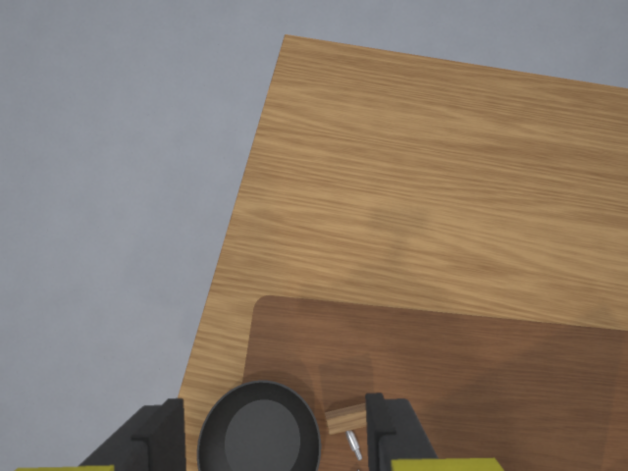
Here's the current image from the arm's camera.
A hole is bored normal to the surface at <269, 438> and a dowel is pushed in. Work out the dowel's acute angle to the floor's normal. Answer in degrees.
about 0°
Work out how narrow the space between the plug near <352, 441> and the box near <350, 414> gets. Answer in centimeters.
about 0.4 cm
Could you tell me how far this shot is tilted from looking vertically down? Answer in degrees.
about 19°
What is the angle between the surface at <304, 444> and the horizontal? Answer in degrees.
about 39°
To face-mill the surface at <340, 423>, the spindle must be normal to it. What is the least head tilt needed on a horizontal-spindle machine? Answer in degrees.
about 90°
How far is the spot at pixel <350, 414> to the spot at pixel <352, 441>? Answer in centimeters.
about 4.4 cm
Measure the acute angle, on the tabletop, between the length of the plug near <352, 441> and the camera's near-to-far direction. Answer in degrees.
about 26°
